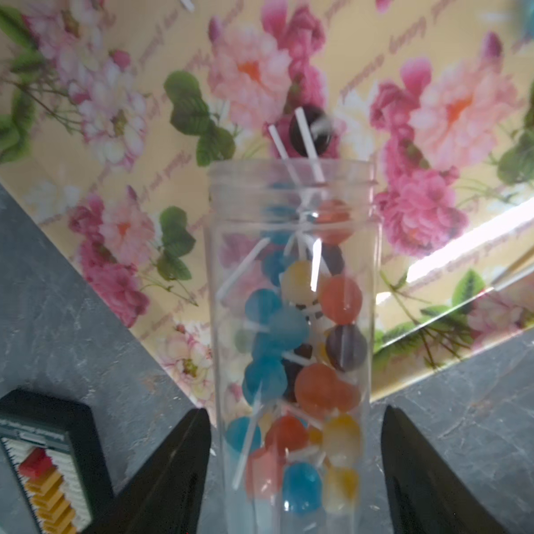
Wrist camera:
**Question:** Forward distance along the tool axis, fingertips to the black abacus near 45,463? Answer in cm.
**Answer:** 5.5 centimetres along the approach axis.

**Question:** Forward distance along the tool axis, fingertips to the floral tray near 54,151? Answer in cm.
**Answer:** 7.9 centimetres along the approach axis.

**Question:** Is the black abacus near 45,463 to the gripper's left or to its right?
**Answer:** Hmm, left.

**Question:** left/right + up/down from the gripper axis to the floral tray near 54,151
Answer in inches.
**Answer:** Move 4.2 inches left and 2.7 inches up.

